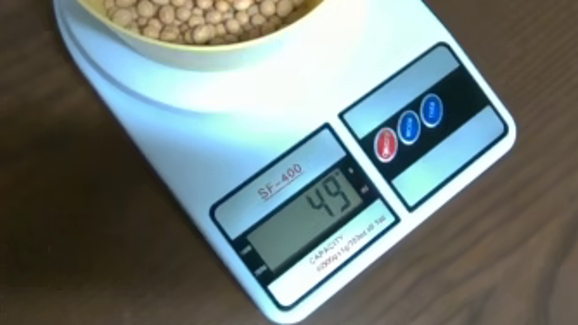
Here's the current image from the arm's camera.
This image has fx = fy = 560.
In camera coordinates, pixel (386, 318) has a depth of 25.5 centimeters.
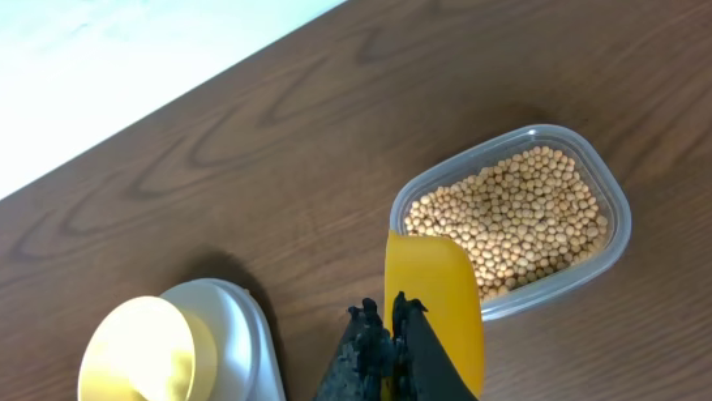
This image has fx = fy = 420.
In camera coordinates, pixel (437, 201) has a depth of 33.8 centimeters.
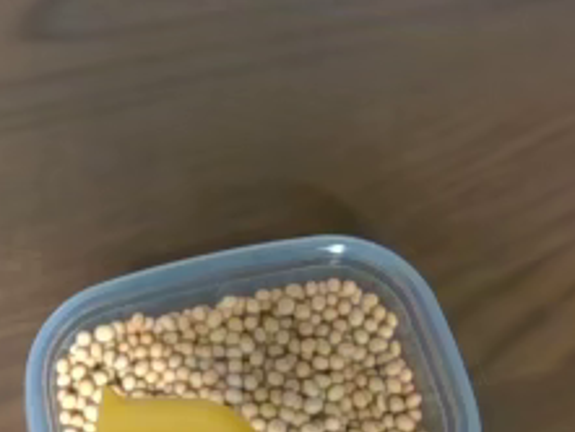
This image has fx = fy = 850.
In camera coordinates, pixel (136, 1) has a depth of 49.3 centimeters.
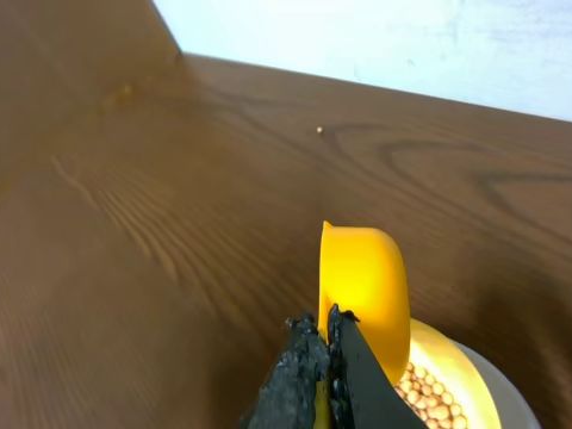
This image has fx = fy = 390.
In camera coordinates, pixel (342, 409) has a depth of 6.1 centimeters.
